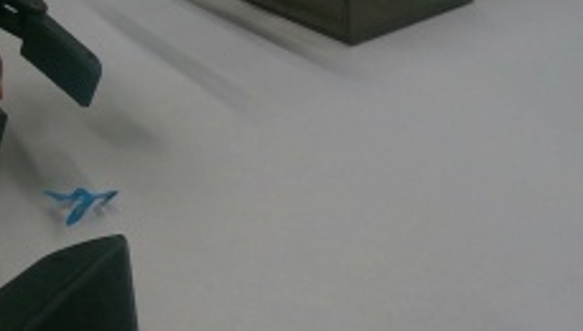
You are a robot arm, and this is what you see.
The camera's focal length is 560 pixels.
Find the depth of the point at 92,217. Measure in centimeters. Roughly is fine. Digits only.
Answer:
25
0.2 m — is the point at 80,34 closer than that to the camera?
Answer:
No
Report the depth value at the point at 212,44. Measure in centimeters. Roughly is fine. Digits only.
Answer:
42
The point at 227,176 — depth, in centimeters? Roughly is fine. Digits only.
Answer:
27
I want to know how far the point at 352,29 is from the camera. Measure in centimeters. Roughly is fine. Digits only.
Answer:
39
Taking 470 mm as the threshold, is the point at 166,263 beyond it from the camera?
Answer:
No
